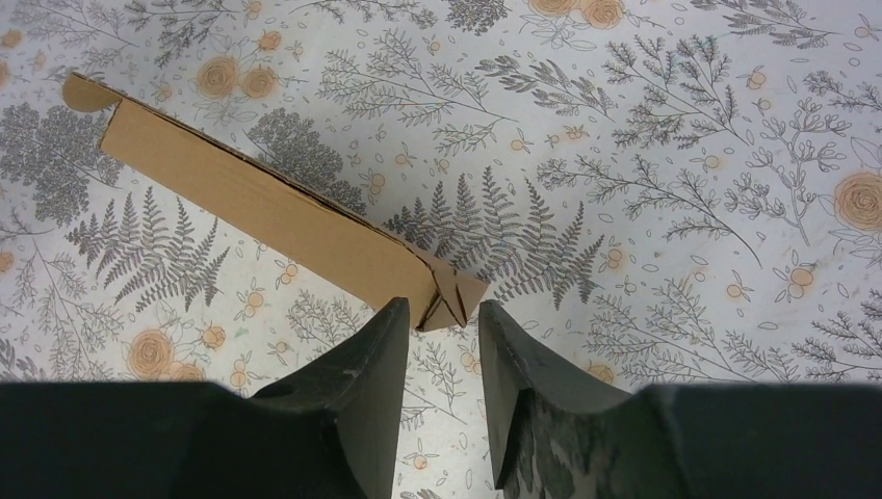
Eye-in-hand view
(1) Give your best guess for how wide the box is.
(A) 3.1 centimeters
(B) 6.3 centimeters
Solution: (A)
